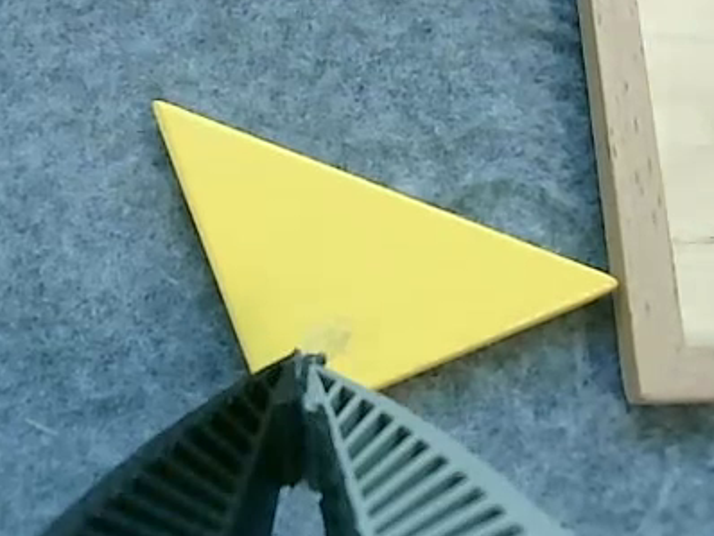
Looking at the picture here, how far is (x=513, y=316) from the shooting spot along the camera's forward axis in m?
0.144

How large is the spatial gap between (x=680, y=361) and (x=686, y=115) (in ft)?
0.167

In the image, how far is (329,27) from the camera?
0.553 ft

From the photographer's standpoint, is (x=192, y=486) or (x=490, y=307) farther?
(x=490, y=307)

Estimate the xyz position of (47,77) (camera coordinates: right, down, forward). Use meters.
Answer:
(-0.064, -0.039, 0.167)

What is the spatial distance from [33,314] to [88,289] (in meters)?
0.011

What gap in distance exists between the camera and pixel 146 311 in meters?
0.154

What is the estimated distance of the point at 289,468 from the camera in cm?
11.7

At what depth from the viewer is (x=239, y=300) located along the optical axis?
145 mm

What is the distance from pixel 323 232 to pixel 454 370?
35mm

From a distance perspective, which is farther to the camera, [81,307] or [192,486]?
[81,307]

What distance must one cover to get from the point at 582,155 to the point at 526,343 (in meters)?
0.040

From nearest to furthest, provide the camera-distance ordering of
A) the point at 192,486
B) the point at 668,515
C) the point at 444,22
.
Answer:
1. the point at 192,486
2. the point at 668,515
3. the point at 444,22

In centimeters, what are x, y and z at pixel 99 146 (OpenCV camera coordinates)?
(-5.2, -2.5, 16.3)

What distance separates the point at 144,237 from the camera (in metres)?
0.157

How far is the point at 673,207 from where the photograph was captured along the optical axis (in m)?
0.156

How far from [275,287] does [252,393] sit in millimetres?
31

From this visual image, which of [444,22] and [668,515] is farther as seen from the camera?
[444,22]

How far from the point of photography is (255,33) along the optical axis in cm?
16.9

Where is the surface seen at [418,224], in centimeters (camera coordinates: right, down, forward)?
(1.1, -0.8, 14.8)

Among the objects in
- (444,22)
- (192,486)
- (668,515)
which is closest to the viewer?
(192,486)

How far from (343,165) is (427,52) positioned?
3.0 centimetres

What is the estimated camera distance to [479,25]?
0.168 meters
